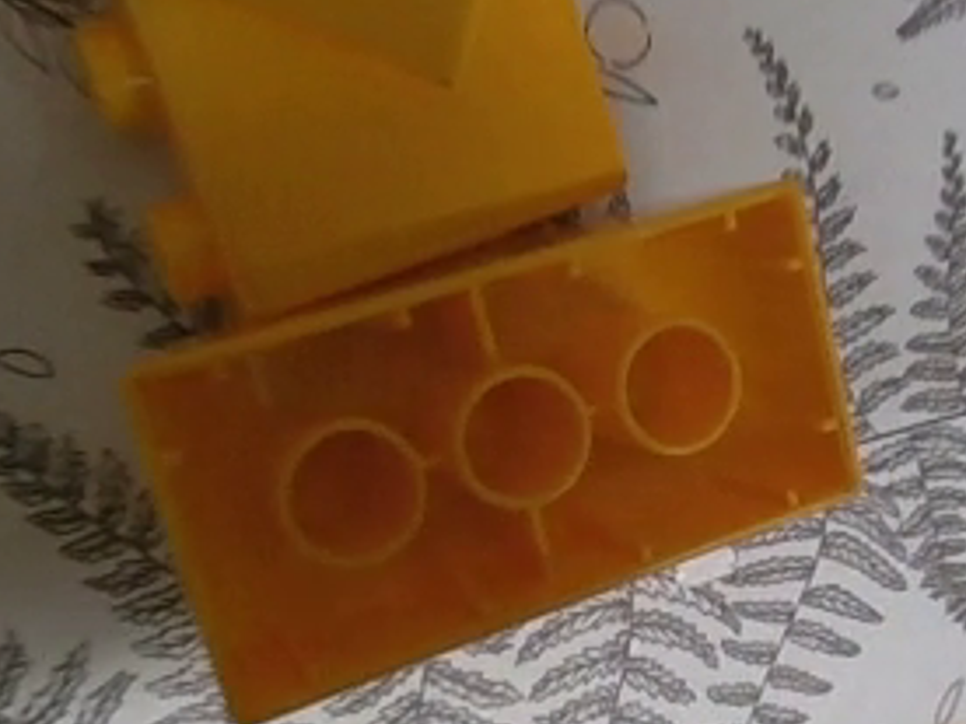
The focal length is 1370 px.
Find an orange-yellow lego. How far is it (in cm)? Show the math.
Position in the image: (425, 463)
Edge pixels: (173, 547), (833, 360)
Span in the image = √((833 − 173)² + (547 − 360)²) = 686 px
Real span ≈ 6.3 cm
Distance from the camera = focal length × real span ÷ span in the image = 1370 × 6.3 ÷ 686 = 12.6 cm
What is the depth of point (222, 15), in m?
0.113
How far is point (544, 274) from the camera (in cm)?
12.5
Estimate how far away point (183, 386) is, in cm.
11.1
